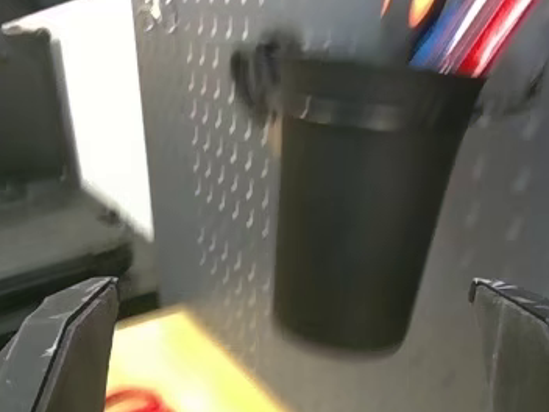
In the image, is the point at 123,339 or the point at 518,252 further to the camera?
the point at 123,339

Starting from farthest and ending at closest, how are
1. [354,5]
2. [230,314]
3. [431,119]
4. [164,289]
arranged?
1. [164,289]
2. [230,314]
3. [354,5]
4. [431,119]

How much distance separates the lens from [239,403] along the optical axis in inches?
20.88

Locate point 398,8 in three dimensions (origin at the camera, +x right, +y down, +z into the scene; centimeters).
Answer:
(5.2, -8.3, 27.1)

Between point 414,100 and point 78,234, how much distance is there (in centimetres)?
88.9

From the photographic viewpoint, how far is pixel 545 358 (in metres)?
0.096

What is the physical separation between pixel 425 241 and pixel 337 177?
46 millimetres

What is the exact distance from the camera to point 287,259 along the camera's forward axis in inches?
10.00

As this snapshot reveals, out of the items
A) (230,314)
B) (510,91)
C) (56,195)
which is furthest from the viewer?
(56,195)

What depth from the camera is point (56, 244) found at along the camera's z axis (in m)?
0.984

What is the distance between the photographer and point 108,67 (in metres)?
1.069

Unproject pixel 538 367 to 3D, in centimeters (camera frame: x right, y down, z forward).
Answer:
(4.2, 2.6, 9.7)

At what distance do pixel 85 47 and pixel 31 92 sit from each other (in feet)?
0.896

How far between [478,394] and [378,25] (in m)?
0.203

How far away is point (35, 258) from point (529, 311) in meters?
0.928

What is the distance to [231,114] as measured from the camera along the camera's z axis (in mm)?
497

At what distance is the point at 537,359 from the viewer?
9.8 centimetres

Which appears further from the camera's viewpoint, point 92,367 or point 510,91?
point 510,91

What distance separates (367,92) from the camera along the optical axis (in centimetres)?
21.9

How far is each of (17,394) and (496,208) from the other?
10.07 inches

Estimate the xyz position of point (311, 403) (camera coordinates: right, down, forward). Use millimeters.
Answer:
(29, 153, 469)

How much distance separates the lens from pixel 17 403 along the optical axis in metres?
0.080

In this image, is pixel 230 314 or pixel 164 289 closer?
pixel 230 314
